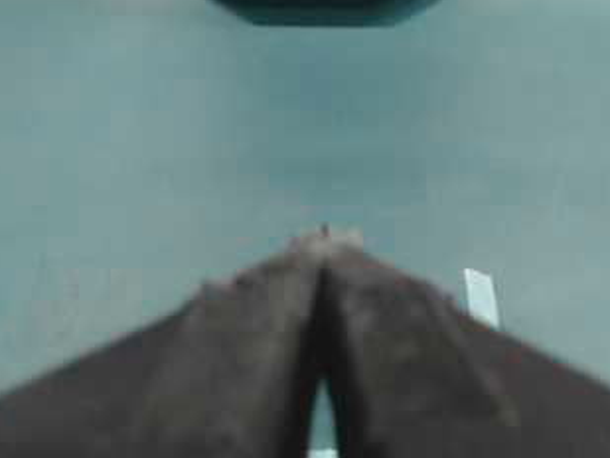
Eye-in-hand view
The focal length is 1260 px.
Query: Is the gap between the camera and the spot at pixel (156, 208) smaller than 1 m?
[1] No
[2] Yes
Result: 2
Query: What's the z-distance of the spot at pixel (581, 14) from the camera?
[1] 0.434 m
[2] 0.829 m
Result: 2
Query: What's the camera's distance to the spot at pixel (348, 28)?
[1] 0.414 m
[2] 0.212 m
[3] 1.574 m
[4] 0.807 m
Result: 4
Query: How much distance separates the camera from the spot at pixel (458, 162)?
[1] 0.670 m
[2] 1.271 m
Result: 1
